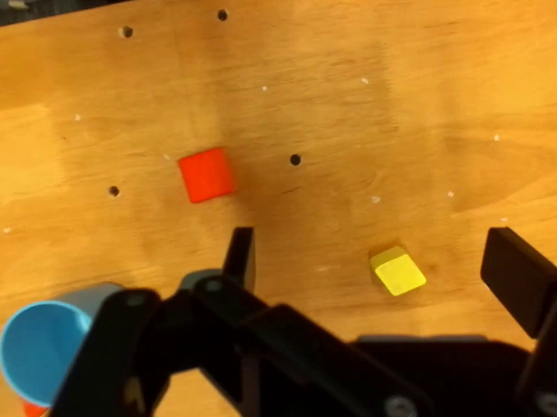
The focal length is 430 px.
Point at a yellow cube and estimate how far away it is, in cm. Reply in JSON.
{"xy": [401, 275], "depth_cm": 34.9}
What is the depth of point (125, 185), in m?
0.37
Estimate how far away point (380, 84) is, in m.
0.35
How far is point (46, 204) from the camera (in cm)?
37.7
